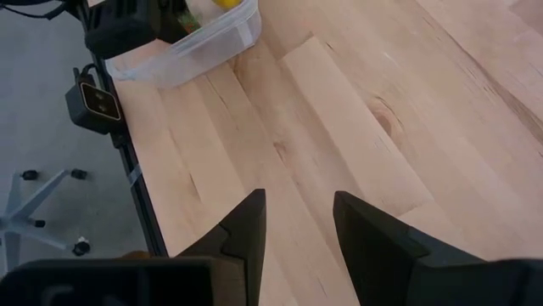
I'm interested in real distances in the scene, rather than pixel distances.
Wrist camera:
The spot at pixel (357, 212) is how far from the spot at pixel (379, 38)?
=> 23.2cm
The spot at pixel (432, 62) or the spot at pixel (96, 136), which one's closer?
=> The spot at pixel (432, 62)
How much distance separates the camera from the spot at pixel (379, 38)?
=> 26.2cm
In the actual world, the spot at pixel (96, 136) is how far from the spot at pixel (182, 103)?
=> 142.2cm
